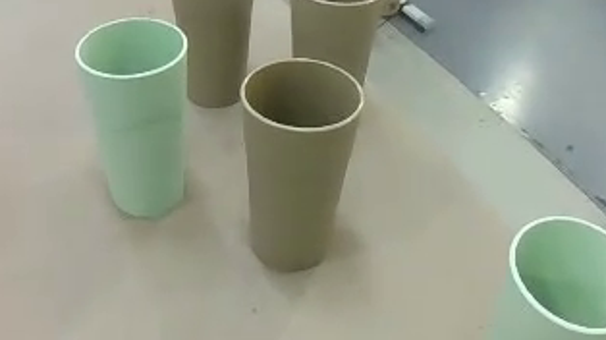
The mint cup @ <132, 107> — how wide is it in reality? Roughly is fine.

72mm

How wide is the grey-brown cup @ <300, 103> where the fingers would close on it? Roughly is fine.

71mm

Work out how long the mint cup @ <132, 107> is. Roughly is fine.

171mm

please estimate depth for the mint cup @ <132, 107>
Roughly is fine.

520mm

